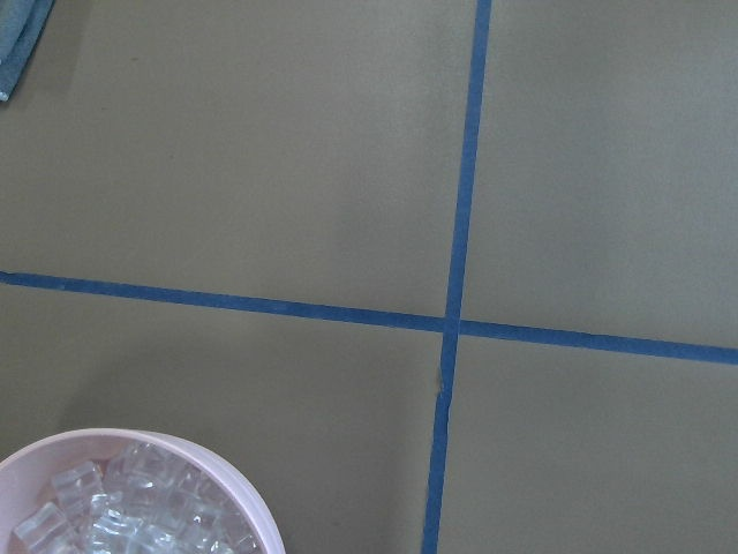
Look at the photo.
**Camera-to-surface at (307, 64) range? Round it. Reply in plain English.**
The depth is 40 cm.

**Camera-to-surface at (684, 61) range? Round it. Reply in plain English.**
The depth is 36 cm.

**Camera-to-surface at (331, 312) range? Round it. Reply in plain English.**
The depth is 37 cm.

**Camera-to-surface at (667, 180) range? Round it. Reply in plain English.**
The depth is 36 cm.

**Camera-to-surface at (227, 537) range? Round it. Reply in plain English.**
The depth is 31 cm.

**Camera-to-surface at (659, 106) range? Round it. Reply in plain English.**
The depth is 36 cm.

